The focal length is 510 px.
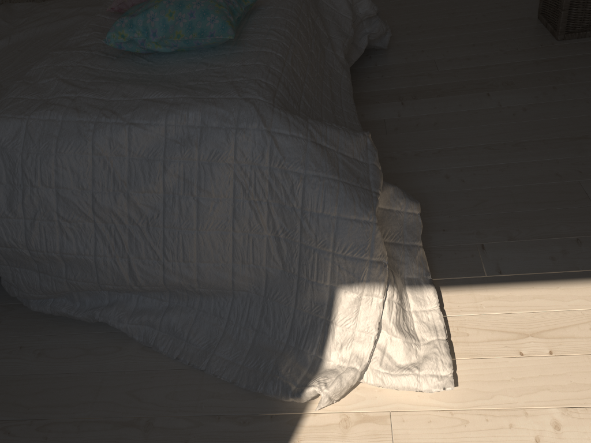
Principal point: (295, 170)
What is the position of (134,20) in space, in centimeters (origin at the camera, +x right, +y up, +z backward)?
(-43, 40, -136)

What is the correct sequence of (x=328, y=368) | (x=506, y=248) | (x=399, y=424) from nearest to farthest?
(x=399, y=424)
(x=328, y=368)
(x=506, y=248)

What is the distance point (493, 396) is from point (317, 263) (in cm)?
44

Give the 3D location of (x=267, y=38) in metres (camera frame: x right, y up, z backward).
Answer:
(-0.08, 0.36, -1.41)

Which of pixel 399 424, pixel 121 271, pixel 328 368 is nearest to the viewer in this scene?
pixel 399 424

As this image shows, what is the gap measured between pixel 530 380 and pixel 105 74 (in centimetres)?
122

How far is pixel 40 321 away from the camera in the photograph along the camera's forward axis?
4.54 ft

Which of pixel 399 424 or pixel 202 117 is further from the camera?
pixel 202 117

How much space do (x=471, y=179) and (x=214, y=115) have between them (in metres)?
0.86

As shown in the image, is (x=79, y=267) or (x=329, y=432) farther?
(x=79, y=267)

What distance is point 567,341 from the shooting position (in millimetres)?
1098

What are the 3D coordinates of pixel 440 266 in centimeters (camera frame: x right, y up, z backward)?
(37, -25, -132)

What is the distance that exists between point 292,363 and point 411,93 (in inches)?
49.5

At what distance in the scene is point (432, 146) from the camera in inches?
68.1

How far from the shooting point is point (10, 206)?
1.17 meters

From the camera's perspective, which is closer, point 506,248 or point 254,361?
point 254,361

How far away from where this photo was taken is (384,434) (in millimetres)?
1004

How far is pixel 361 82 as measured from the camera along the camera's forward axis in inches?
85.4

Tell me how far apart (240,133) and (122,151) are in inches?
10.8

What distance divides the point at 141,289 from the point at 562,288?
3.29ft

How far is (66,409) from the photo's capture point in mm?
1156

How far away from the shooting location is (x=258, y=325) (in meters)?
1.21

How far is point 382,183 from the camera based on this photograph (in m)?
1.24
